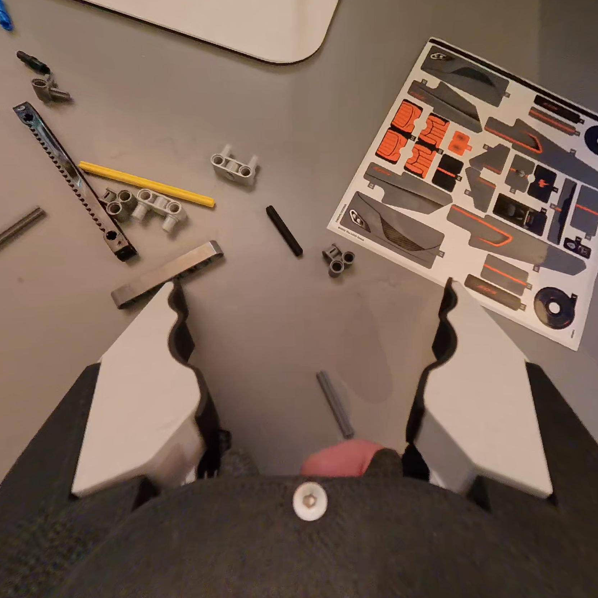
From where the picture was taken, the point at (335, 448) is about 13.6 centimeters away.
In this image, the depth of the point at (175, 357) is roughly 8.6 centimeters.
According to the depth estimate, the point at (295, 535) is 4.5 centimeters from the camera.
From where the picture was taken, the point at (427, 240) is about 16.1 centimeters away.
